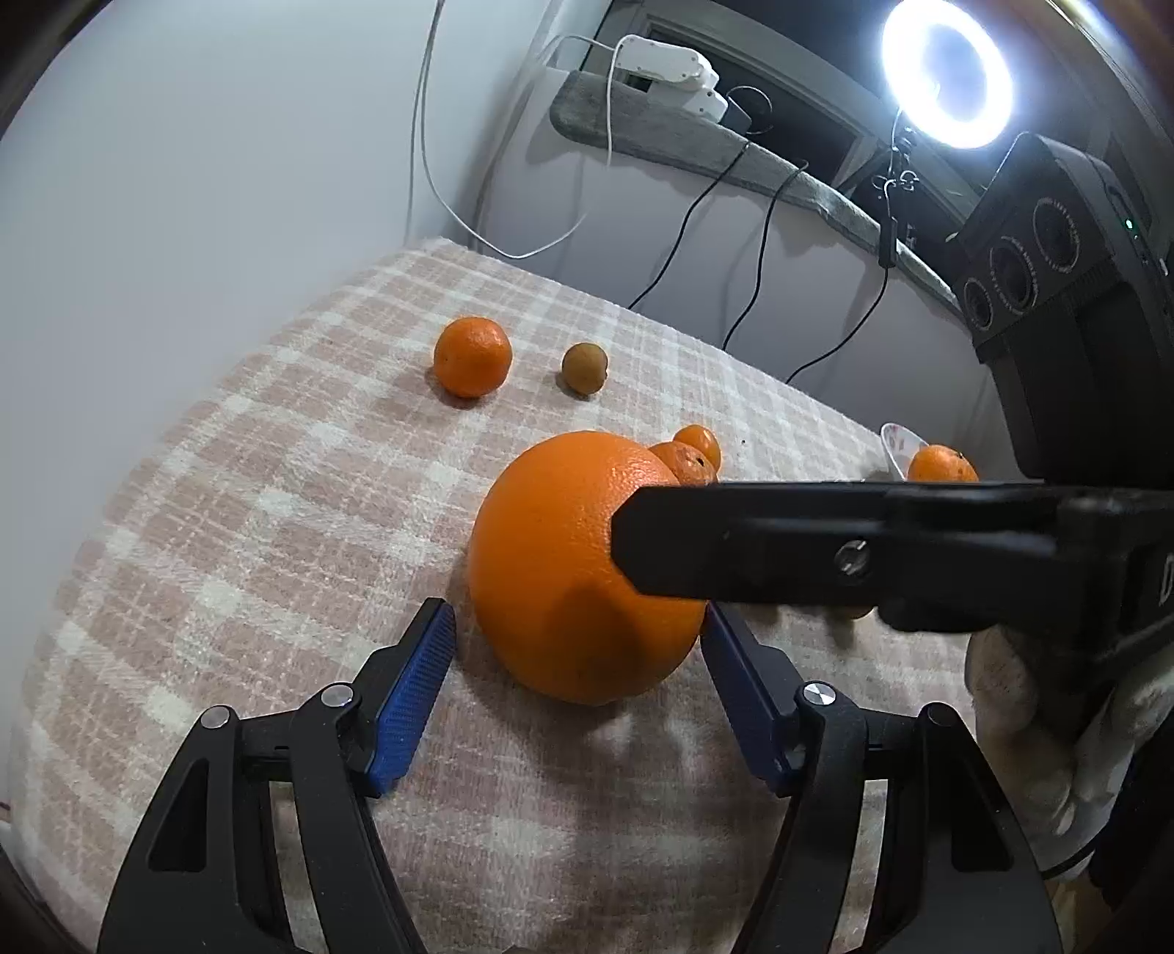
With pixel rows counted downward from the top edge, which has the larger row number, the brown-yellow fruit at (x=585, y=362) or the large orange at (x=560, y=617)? The large orange
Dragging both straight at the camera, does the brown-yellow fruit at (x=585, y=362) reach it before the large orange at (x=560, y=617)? No
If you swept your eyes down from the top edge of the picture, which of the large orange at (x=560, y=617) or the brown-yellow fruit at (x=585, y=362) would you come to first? The brown-yellow fruit
